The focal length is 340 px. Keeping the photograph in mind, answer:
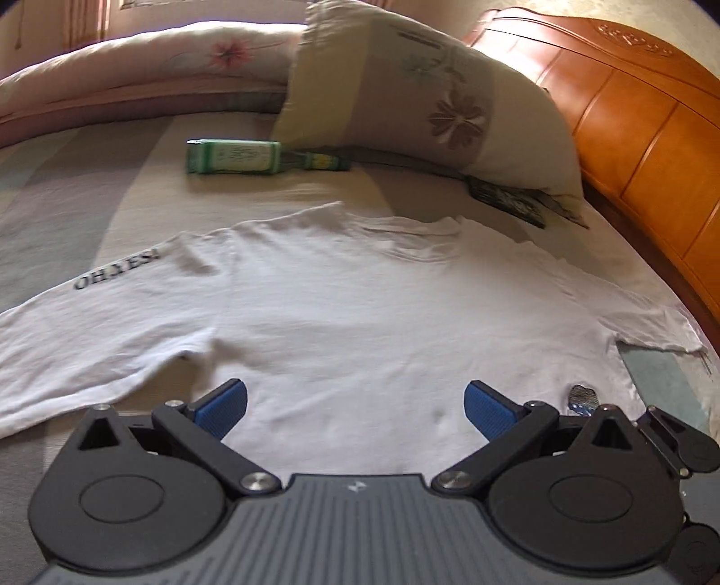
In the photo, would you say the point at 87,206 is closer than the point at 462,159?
Yes

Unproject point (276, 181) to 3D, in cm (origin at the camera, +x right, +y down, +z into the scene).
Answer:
(-11.0, -16.8, 43.1)

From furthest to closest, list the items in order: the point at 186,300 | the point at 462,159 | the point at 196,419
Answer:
the point at 462,159 > the point at 186,300 > the point at 196,419

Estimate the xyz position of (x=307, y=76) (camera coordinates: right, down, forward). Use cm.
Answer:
(-7.8, -36.2, 44.3)

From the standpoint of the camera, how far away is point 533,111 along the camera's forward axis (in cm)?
52.6

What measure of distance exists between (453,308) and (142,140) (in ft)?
1.914

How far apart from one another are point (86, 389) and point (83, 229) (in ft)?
0.711

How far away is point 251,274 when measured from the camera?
0.974 ft

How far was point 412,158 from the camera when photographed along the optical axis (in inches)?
21.33

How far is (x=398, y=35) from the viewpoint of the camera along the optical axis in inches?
17.31

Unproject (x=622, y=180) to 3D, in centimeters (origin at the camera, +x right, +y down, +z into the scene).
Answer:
(76.9, -35.7, 69.2)

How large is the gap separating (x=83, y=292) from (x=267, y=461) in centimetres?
22.5

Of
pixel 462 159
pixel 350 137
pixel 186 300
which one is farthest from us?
pixel 462 159

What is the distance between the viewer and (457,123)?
49.1 centimetres

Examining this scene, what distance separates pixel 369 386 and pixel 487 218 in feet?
1.236

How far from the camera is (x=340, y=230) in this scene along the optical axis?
374 mm

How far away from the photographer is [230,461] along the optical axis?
0.067 meters

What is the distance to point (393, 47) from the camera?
437 millimetres

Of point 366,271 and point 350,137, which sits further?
point 350,137

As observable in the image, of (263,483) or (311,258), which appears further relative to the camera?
(311,258)

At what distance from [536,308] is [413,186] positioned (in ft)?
0.889

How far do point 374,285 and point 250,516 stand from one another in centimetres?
28.2

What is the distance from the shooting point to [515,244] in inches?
17.57
